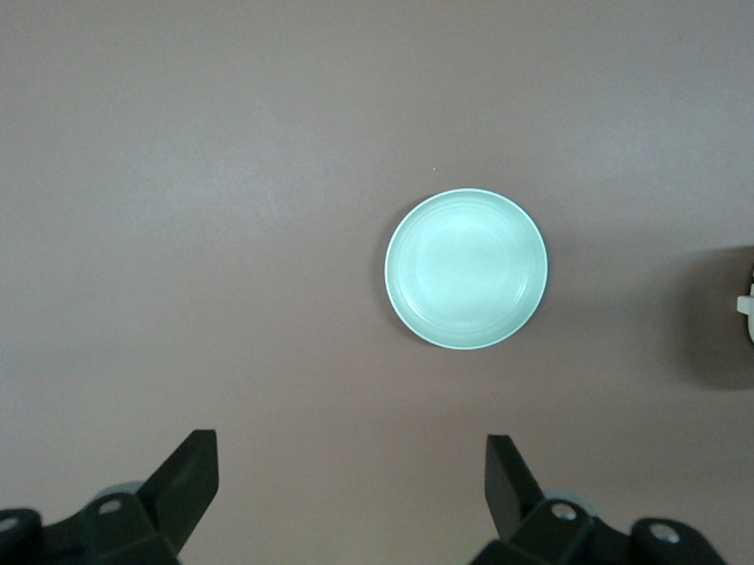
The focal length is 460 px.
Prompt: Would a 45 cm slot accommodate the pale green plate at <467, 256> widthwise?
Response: yes

